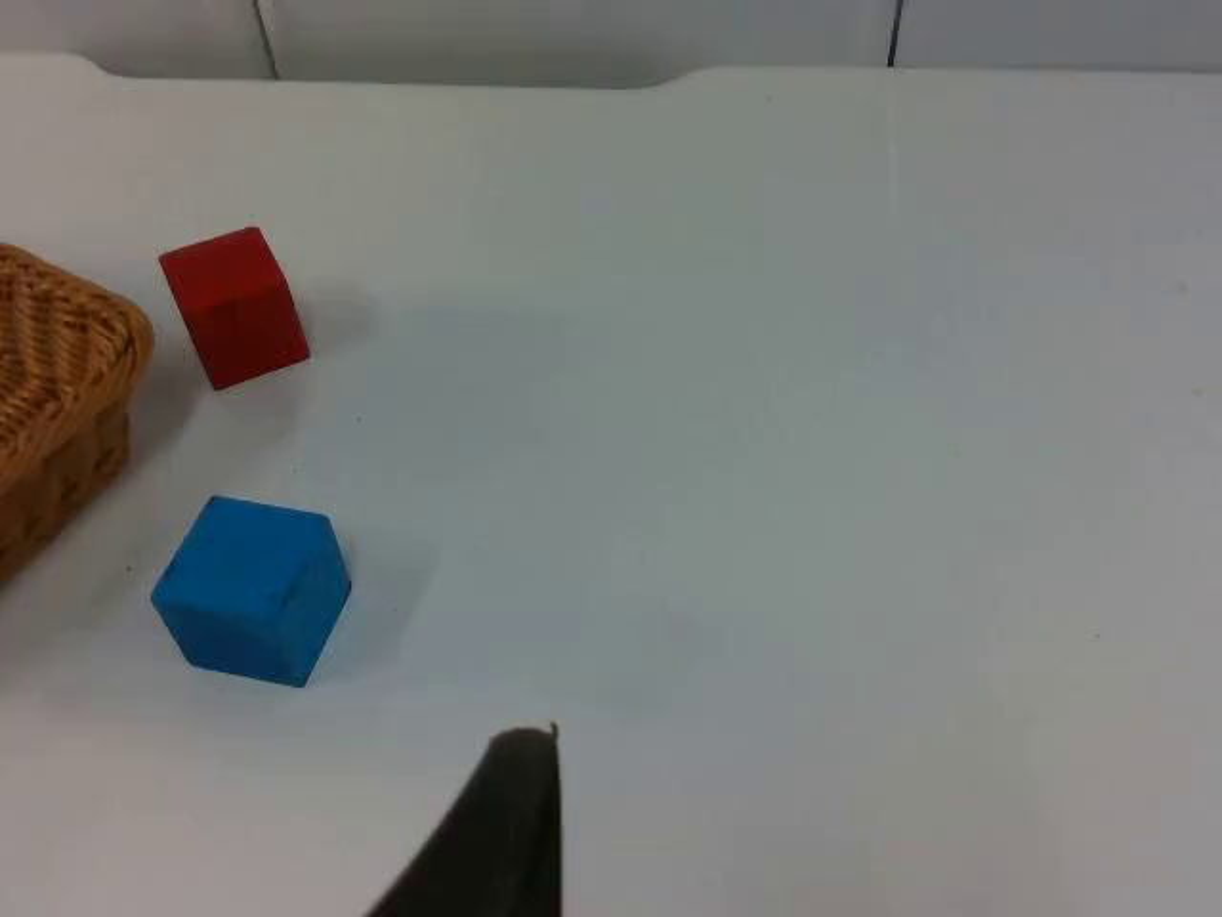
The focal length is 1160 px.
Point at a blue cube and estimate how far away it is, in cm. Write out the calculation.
Position in the image: (252, 591)
Endpoints: (165, 572), (343, 606)
Size in the image = sqrt((343 - 165)^2 + (606 - 572)^2) = 181 px
True size: about 7.0 cm
Depth = focal length * true size / size in the image = 1160 * 7.0 / 181 = 44.9 cm
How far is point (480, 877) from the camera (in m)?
0.09
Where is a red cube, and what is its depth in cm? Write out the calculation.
Position in the image: (226, 277)
Endpoints: (211, 239), (259, 374)
Size in the image = sqrt((259 - 211)^2 + (374 - 239)^2) = 143 px
True size: about 6.6 cm
Depth = focal length * true size / size in the image = 1160 * 6.6 / 143 = 53.5 cm
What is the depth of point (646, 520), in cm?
49.8
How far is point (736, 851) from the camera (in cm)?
40.2
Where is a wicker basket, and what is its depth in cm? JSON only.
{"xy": [73, 339], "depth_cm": 52.0}
